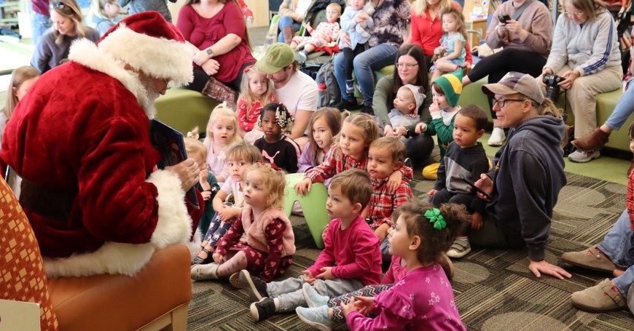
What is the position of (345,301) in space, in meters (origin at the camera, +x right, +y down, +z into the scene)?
(0.12, 0.55, 2.82)

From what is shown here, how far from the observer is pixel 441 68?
18.0 feet

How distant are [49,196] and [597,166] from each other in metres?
3.76

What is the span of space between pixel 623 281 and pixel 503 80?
3.44 ft

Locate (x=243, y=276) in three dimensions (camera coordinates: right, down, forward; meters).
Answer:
(-0.32, 0.49, 3.07)

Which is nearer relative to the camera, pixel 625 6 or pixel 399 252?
pixel 399 252

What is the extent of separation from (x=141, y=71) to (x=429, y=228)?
1107 millimetres

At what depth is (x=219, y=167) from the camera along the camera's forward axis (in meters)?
4.12

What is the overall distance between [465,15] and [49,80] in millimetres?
8180

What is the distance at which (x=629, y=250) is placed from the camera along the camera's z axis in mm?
3052

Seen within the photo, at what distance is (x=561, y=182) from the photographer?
3.36 m

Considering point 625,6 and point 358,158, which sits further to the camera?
point 625,6

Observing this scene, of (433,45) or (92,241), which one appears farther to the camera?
(433,45)

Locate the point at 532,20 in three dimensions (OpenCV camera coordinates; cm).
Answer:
(167, -112, 538)

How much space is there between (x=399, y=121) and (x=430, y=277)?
2598 mm

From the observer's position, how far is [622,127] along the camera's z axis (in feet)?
15.8

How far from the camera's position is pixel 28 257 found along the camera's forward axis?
2010mm

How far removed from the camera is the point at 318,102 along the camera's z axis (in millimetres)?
4653

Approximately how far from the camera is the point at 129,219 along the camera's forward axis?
215 cm

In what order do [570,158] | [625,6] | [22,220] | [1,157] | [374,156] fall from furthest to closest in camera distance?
1. [625,6]
2. [570,158]
3. [374,156]
4. [1,157]
5. [22,220]

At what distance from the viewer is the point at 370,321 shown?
7.86ft

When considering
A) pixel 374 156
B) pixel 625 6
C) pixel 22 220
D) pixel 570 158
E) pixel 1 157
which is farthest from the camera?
pixel 625 6

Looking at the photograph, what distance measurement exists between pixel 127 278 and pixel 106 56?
0.75m
